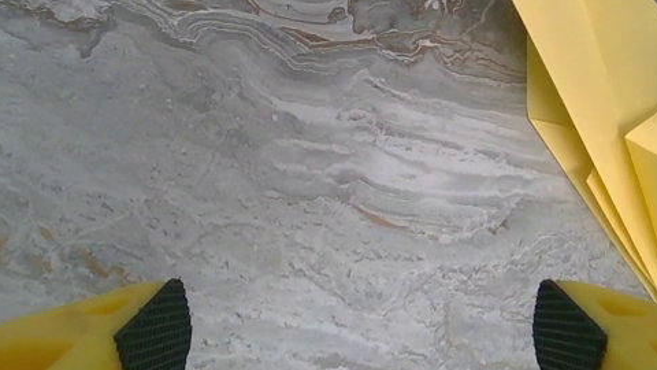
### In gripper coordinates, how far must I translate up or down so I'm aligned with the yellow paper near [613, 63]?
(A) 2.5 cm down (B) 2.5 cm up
(A) 2.5 cm down

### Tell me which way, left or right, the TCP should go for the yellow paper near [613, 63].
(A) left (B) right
(B) right

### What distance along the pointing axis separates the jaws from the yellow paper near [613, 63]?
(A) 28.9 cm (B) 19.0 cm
(B) 19.0 cm

